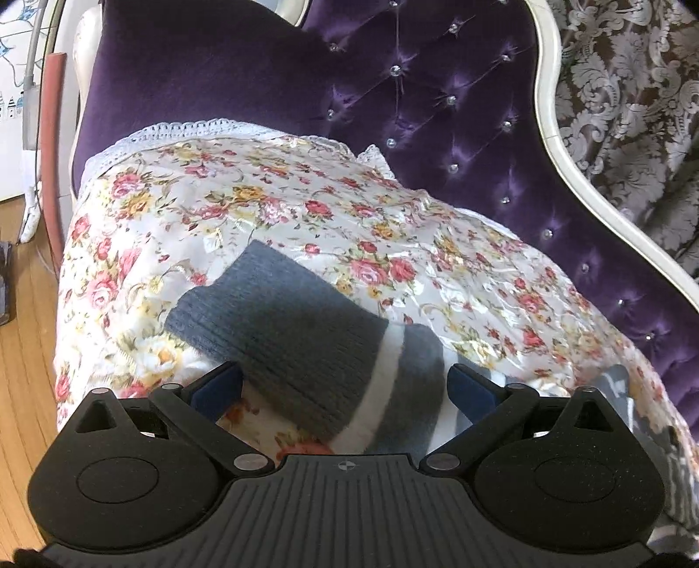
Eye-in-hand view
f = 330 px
pixel 431,41 depth from viewpoint: 15 inches
pixel 569,122 camera range: 16 inches
pixel 372,105 or pixel 212,355 farther away: pixel 372,105
depth of pixel 268,246: 8 inches
pixel 430,19 range from camera: 14 inches
